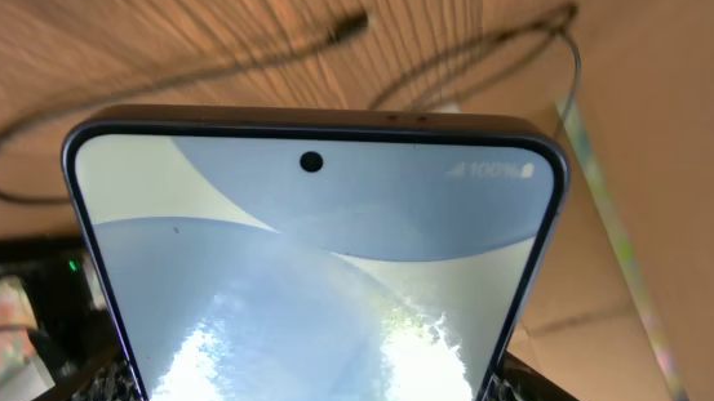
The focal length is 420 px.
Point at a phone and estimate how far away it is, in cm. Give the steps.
Position in the image: (315, 239)
Edges: (100, 276), (531, 280)
Size in pixels = sqrt((531 - 100)^2 + (280 - 276)^2) = 431 px
Actual size: about 7.6 cm
Depth = focal length * actual size / size in pixels = 420 * 7.6 / 431 = 7.4 cm
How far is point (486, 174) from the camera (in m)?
0.062
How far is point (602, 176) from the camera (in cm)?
82.5
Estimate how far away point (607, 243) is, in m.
0.869
